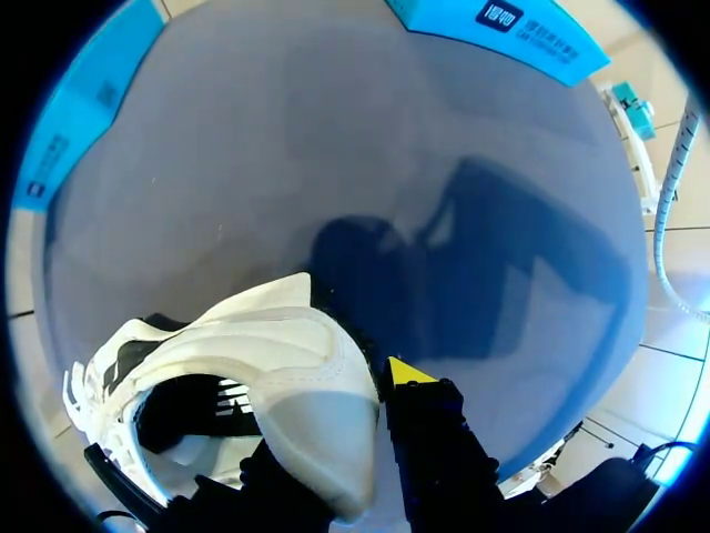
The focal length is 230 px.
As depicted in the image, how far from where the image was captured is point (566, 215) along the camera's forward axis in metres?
0.20

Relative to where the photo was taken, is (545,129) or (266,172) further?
(545,129)

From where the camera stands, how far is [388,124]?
0.16m

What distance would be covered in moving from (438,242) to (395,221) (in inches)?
1.48

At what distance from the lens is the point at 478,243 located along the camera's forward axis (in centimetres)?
18.0

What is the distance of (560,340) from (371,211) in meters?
0.27

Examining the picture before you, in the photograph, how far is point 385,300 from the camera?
16.9 centimetres

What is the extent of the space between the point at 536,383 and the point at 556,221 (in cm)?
18.9

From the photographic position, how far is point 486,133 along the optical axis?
178 mm

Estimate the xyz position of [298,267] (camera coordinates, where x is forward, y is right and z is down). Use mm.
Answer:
(158, -50, -4)

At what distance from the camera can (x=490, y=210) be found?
0.593ft

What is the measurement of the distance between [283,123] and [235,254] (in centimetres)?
11.0

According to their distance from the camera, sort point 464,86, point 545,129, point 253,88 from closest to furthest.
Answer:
1. point 253,88
2. point 464,86
3. point 545,129

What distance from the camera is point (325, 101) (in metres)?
0.15

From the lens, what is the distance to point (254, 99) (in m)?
0.14

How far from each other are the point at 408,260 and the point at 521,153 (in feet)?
0.58

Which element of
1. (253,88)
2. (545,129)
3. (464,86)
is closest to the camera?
(253,88)

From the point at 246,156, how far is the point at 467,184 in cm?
18.2

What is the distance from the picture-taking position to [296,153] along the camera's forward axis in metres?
0.15

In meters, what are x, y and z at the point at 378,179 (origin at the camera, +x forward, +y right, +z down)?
(0.164, 0.006, -0.070)

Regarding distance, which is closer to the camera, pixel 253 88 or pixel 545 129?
pixel 253 88

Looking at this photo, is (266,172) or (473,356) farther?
(473,356)

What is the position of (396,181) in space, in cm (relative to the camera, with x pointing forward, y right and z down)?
(16.7, 2.0, -6.9)
